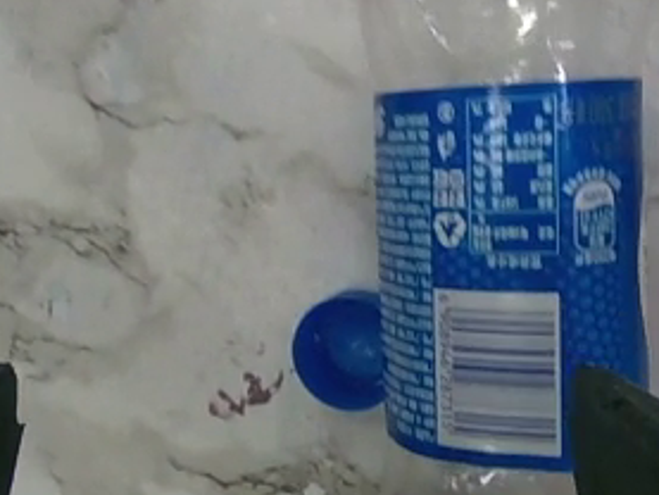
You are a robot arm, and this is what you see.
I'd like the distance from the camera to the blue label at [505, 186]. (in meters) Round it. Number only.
0.18

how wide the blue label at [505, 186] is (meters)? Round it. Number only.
0.05

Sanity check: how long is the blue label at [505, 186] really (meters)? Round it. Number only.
0.07

